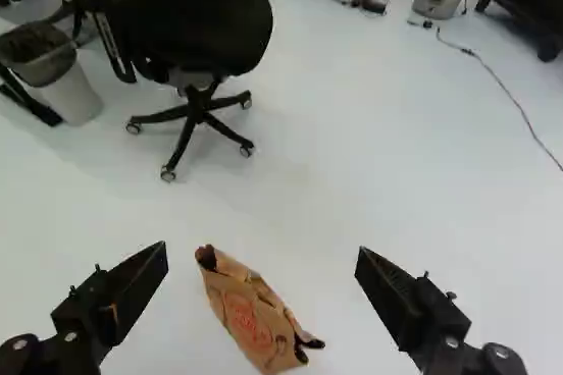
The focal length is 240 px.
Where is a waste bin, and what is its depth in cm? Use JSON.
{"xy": [58, 79], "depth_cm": 106.4}
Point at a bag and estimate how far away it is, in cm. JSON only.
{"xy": [266, 330], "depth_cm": 60.8}
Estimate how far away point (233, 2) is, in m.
0.79
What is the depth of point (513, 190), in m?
1.11
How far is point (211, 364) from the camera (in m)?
0.79
